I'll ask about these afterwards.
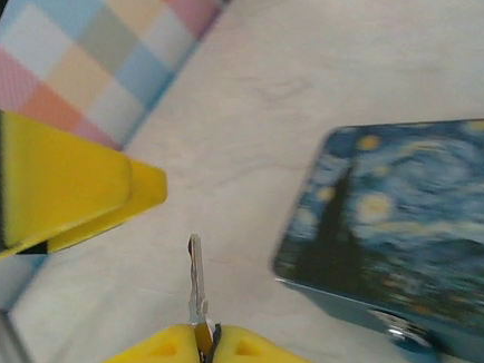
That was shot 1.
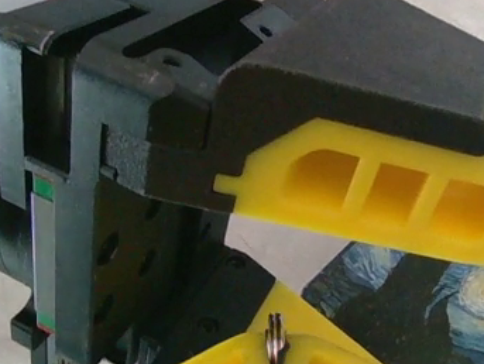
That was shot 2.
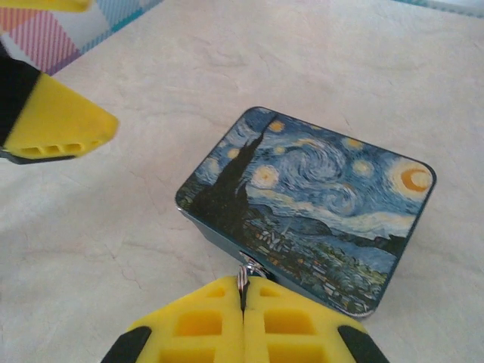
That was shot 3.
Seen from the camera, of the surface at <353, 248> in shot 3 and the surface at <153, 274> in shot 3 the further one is the surface at <153, 274> in shot 3.
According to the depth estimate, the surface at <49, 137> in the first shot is 11.2 cm from the camera.
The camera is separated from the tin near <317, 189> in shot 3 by 23.0 cm.
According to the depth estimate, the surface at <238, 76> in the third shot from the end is 64.1 cm from the camera.
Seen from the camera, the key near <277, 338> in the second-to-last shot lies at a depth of 8.7 cm.
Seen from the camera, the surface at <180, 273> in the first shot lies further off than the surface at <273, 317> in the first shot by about 10.0 cm.
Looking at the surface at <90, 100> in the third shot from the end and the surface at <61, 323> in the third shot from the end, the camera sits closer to the surface at <61, 323> in the third shot from the end.
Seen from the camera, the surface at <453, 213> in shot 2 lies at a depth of 8.8 cm.
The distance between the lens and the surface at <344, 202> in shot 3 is 21.9 cm.
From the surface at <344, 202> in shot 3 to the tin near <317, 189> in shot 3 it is 2.2 cm.
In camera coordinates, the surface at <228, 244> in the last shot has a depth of 23.5 cm.
